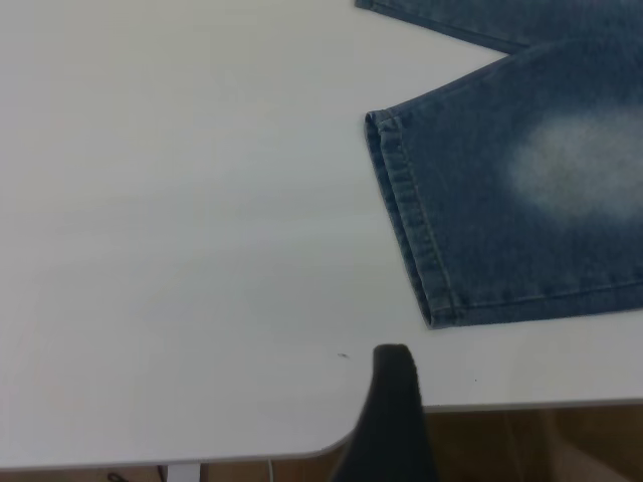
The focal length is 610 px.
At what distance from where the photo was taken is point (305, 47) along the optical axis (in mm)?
508

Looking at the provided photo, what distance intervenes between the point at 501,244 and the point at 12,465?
0.338m

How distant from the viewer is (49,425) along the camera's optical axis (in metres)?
0.380

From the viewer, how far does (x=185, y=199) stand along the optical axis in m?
0.455

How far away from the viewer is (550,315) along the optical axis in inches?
15.69

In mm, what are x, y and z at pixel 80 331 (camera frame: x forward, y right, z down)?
(409, -163, 55)

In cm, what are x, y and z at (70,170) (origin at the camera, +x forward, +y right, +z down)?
(47.2, -19.6, -5.9)

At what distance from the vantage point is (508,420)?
38.7cm

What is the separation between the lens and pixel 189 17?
1.747 feet

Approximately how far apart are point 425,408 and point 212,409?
0.130 m

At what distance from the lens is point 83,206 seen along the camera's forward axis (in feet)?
1.495

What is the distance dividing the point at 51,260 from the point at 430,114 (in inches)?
11.63

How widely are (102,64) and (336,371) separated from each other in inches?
13.03

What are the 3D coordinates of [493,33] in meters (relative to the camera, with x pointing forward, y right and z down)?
(0.499, 0.133, -0.173)

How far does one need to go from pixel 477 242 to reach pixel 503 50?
17.2 centimetres

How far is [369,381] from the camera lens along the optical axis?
1.261 ft

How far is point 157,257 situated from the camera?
432mm

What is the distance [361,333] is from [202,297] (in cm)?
11.0
